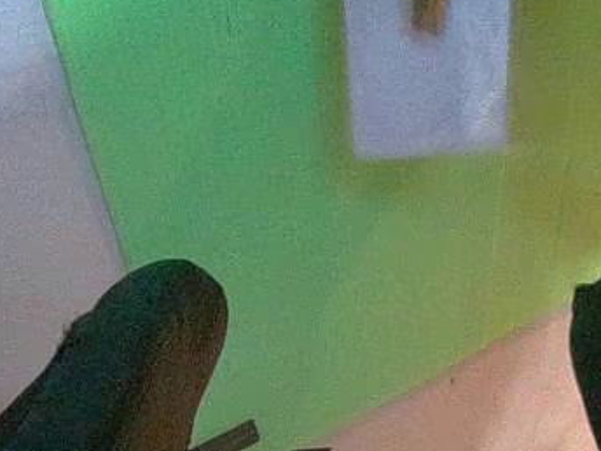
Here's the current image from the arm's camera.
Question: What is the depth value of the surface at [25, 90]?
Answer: 183 millimeters

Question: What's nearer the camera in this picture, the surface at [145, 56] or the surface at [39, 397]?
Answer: the surface at [39, 397]

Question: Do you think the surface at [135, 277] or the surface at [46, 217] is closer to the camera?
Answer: the surface at [135, 277]

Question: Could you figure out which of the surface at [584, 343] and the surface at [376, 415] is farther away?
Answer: the surface at [376, 415]

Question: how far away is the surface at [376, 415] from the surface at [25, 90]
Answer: 228 millimeters

